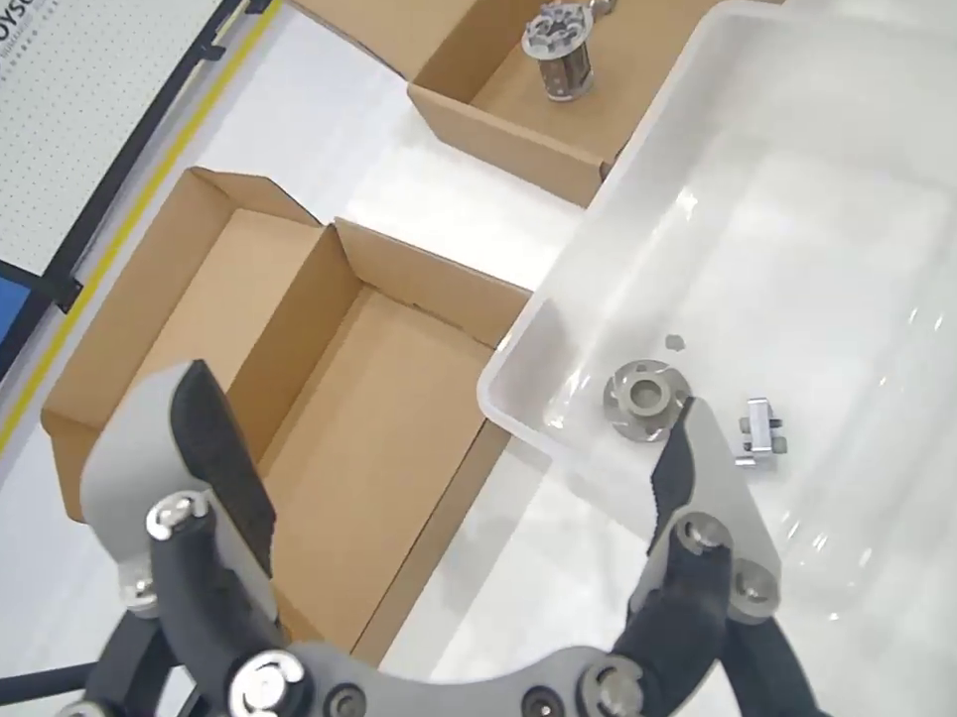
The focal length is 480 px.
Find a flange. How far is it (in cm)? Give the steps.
Position in the image: (642, 387)
Endpoints: (624, 436), (661, 362)
Size in the image = √((661 − 624)² + (436 − 362)²) = 83 px
Physical size ≈ 5.3 cm
Depth = focal length × physical size / size in the image = 480 × 5.3 / 83 = 30.7 cm
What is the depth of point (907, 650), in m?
0.23
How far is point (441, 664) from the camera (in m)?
0.32
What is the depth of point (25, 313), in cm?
159.4
